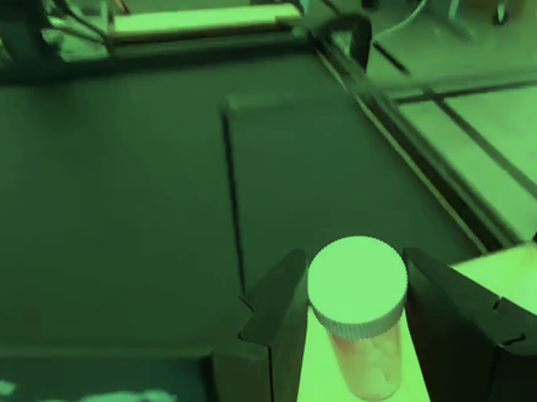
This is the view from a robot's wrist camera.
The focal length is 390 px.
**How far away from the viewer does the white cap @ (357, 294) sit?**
3.7 inches.

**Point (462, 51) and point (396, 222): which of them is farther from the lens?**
Point (462, 51).

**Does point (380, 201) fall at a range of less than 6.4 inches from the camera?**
No.

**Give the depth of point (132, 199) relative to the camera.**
13.8 inches.

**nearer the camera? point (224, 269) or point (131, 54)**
Point (224, 269).

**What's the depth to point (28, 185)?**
14.4 inches.

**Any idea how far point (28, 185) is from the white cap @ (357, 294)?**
14.1 inches.

